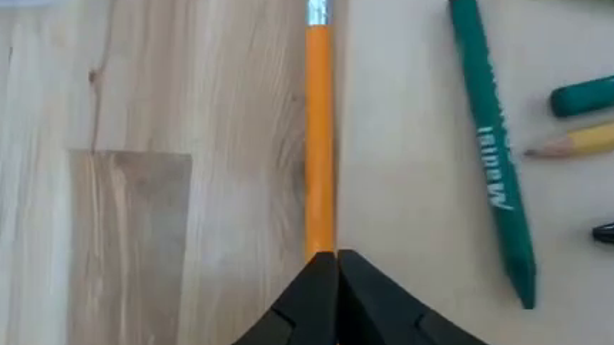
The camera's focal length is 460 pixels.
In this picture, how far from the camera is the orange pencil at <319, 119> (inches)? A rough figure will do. 5 in
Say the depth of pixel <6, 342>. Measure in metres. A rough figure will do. 0.13 m
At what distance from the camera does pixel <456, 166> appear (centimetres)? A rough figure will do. 13 cm
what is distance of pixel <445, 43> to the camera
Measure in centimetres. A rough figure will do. 13 cm
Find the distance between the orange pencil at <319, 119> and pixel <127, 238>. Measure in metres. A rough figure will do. 0.07 m
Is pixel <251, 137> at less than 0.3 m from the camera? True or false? true
